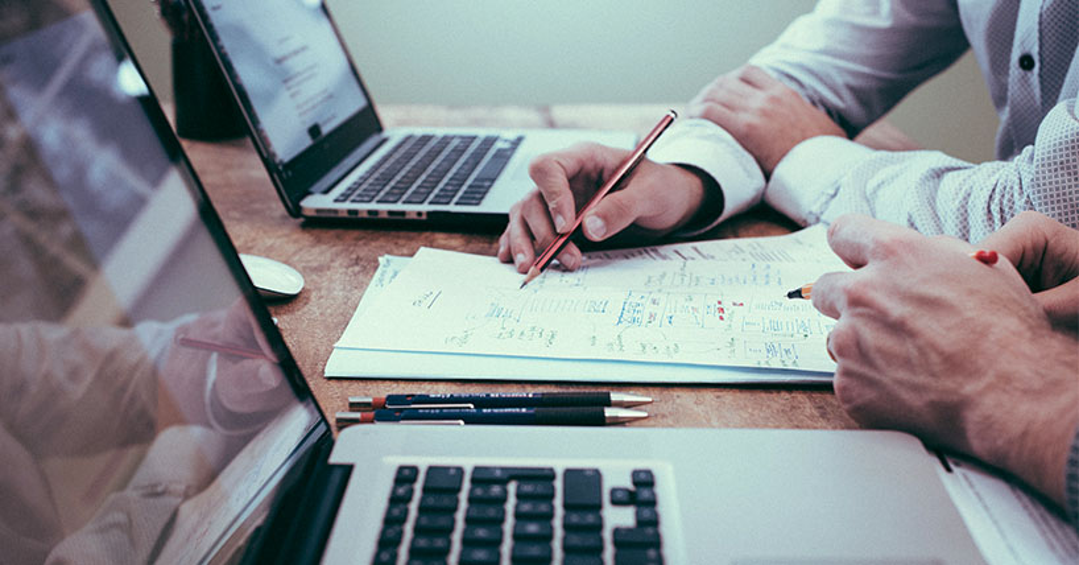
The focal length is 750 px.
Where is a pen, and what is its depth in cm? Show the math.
Position in the image: (493, 417)
Endpoints: (338, 417), (647, 415)
Size in pixels = √((647 - 338)² + (417 - 415)²) = 309 px
Actual size ≈ 13.4 cm
Distance from the camera = focal length × actual size / size in pixels = 750 × 13.4 / 309 = 32.5 cm
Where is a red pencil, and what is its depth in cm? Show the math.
Position in the image: (599, 196)
Endpoints: (521, 287), (674, 111)
Size in pixels = √((674 - 521)² + (287 - 111)²) = 233 px
Actual size ≈ 14.5 cm
Distance from the camera = focal length × actual size / size in pixels = 750 × 14.5 / 233 = 46.7 cm
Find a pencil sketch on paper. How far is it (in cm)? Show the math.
Position in the image: (607, 309)
Endpoints: (350, 325), (825, 317)
Size in pixels = √((825 - 350)² + (325 - 317)²) = 475 px
Actual size ≈ 25.4 cm
Distance from the camera = focal length × actual size / size in pixels = 750 × 25.4 / 475 = 40.1 cm
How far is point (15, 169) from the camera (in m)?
0.233
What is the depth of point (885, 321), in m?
0.324
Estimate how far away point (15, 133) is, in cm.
23.5
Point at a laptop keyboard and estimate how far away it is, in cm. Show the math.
Position in the image: (434, 170)
Endpoints: (334, 198), (520, 144)
Size in pixels = √((520 - 334)² + (198 - 144)²) = 194 px
Actual size ≈ 14.9 cm
Distance from the camera = focal length × actual size / size in pixels = 750 × 14.9 / 194 = 57.6 cm
